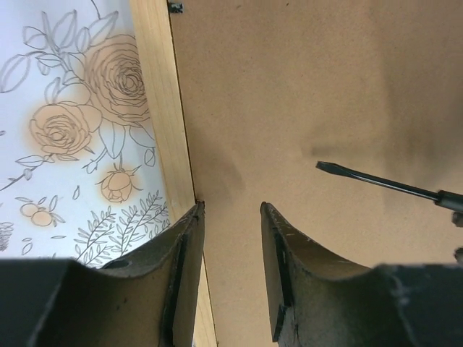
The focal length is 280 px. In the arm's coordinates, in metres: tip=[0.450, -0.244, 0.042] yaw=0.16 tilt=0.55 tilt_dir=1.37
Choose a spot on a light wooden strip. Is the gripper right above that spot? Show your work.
Light wooden strip: at (150, 14)
Where the gripper would land: (224, 195)
Gap right in the image ≈ -0.034 m
Gap up in the image ≈ 0.094 m
Image right, in the arm's axes = (cos(yaw), sin(yaw)) = (cos(0.16), sin(0.16)) = (0.987, 0.159)
Image up, in the arm's axes = (-sin(yaw), cos(yaw)) = (-0.159, 0.987)
Move = gap right × image right + gap up × image up = -0.034 × (0.987, 0.159) + 0.094 × (-0.159, 0.987) = (-0.049, 0.087) m
Target = tip + move = (0.450, -0.244) + (-0.049, 0.087) = (0.401, -0.157) m
Length of the move = √((-0.049)² + 0.087²) = 0.100 m
Lined up (within 0.02 m)? 0.100 ≥ 0.02, so no
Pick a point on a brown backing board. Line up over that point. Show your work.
Brown backing board: at (291, 84)
Where the gripper would land: (224, 195)
Gap right in the image ≈ 0.037 m
Gap up in the image ≈ 0.063 m
Image right, in the arm's axes = (cos(yaw), sin(yaw)) = (cos(0.16), sin(0.16)) = (0.987, 0.159)
Image up, in the arm's axes = (-sin(yaw), cos(yaw)) = (-0.159, 0.987)
Move = gap right × image right + gap up × image up = 0.037 × (0.987, 0.159) + 0.063 × (-0.159, 0.987) = (0.027, 0.068) m
Target = tip + move = (0.450, -0.244) + (0.027, 0.068) = (0.477, -0.176) m
Length of the move = √(0.027² + 0.068²) = 0.073 m
Lined up before moving (within 0.02 m)? 0.073 ≥ 0.02, so no
